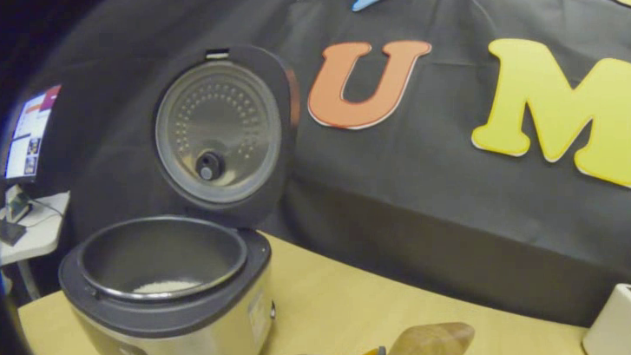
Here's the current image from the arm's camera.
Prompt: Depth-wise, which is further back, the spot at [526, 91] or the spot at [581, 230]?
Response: The spot at [526, 91].

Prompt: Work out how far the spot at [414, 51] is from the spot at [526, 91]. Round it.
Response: 0.30 meters.

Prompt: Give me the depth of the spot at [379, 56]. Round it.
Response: 0.69 meters.

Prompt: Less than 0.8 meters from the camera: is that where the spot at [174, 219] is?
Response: Yes.

